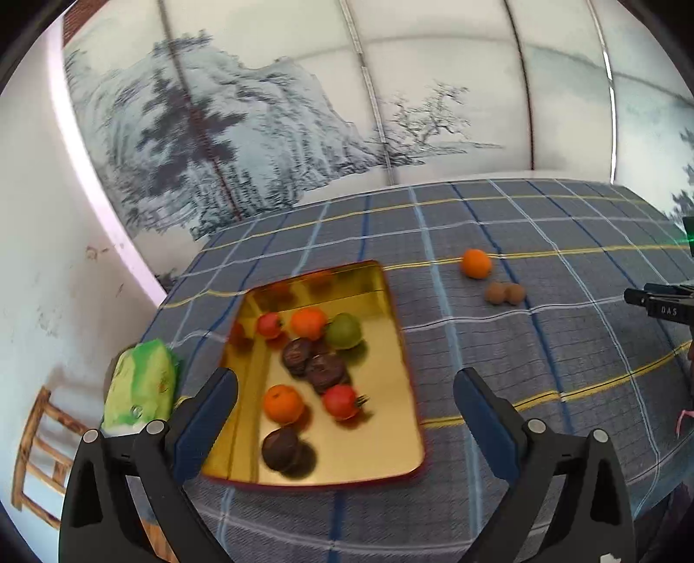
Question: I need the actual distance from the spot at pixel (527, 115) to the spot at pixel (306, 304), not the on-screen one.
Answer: ~0.868 m

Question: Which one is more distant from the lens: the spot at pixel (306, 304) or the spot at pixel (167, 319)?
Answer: the spot at pixel (167, 319)

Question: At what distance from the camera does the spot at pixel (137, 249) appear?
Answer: ~0.815 m

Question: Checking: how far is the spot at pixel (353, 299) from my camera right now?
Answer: ~0.338 m

